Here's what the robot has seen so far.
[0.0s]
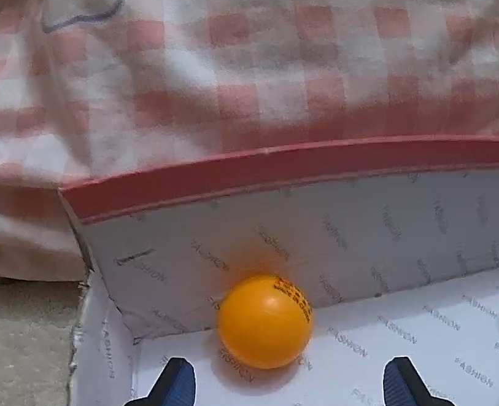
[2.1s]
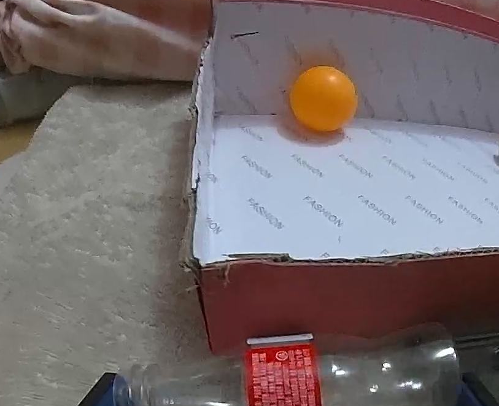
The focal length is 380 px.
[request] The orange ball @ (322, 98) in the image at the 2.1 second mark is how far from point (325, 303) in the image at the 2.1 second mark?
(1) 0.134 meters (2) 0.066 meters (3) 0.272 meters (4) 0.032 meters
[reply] (1)
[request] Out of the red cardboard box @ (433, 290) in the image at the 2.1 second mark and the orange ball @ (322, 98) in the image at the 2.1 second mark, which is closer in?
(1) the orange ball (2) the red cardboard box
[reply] (2)
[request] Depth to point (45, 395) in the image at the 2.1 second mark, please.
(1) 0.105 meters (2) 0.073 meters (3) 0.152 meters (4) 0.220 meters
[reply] (1)
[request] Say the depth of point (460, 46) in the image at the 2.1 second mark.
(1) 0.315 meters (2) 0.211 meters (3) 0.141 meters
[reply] (2)
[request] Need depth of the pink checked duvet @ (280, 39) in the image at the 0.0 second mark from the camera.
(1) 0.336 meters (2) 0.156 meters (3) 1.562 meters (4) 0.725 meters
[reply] (2)
